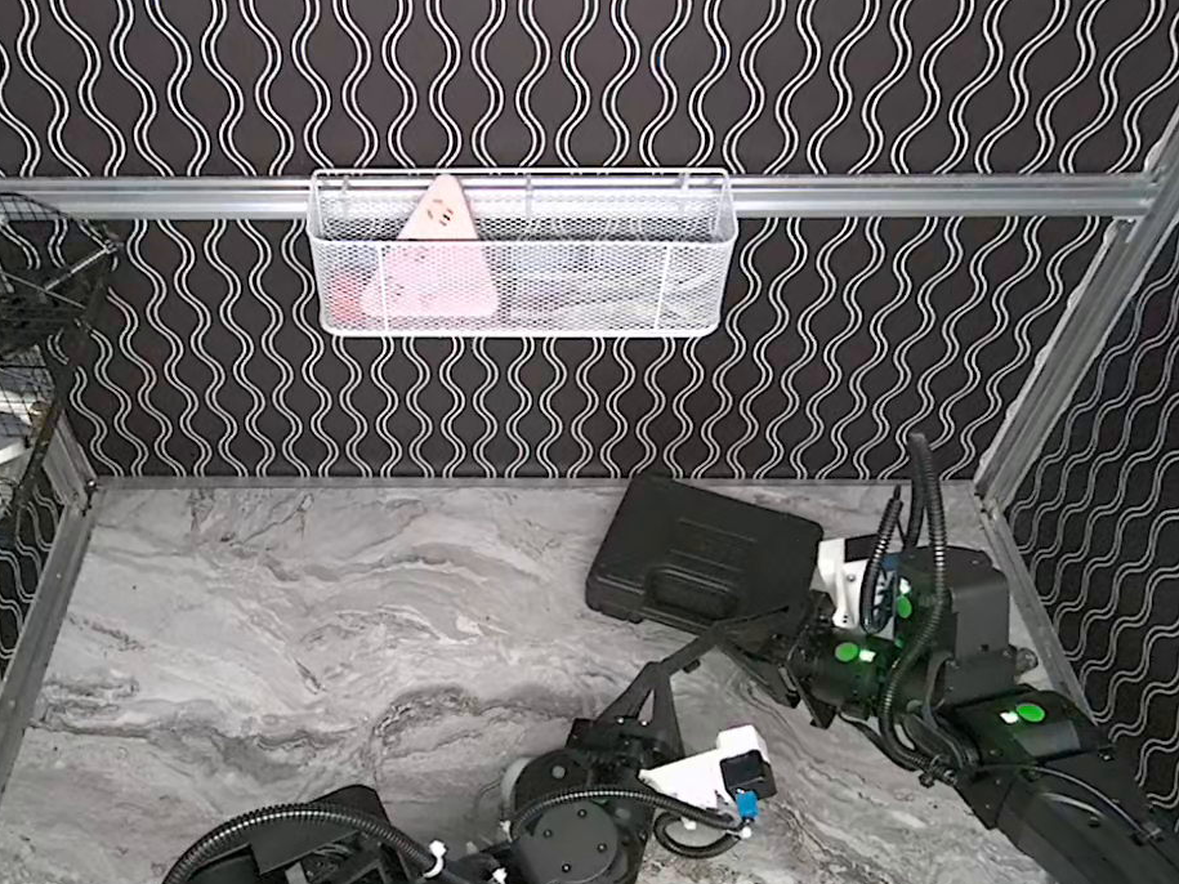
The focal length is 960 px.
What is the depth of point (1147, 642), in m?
0.98
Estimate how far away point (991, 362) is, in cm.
112.4
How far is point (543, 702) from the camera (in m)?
1.03
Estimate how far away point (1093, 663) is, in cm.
107.5
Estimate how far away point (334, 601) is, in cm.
111.9
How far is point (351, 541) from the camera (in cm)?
117.1
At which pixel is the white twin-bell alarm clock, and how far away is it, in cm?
(580, 852), 63.5 cm
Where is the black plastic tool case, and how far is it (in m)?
(673, 554), 1.090 m
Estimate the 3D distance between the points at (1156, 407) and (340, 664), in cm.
88.0
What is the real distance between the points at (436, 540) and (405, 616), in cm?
11.9
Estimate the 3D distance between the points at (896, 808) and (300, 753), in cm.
60.1
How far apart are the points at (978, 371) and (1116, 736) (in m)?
0.44
